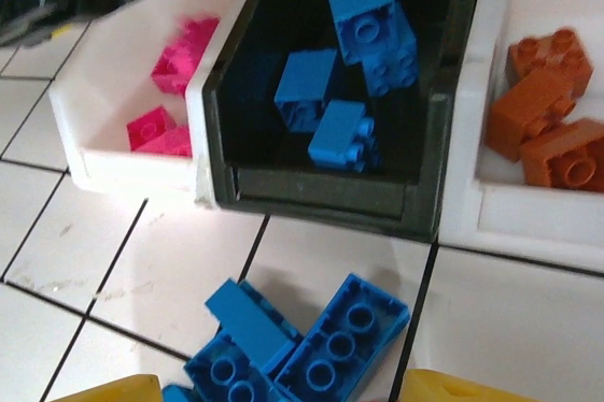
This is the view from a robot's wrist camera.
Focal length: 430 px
1. If you sort the orange-brown lego located at (x=536, y=104) and the blue brick located at (x=348, y=342) by x ascending, which is at index 0, the blue brick located at (x=348, y=342) or the orange-brown lego located at (x=536, y=104)?
Options: the orange-brown lego | the blue brick
the blue brick
2. Suppose a bug flipped the camera feed horizontally. Would the blue brick located at (x=348, y=342) then show up to the left or right of the orange-brown lego located at (x=536, y=104)?
Options: left | right
right
3. Sweeping a ruler's edge top-to-bottom across the picture, which object does it meet first, the blue brick located at (x=348, y=342) or the orange-brown lego located at (x=536, y=104)?
Options: the blue brick | the orange-brown lego
the orange-brown lego
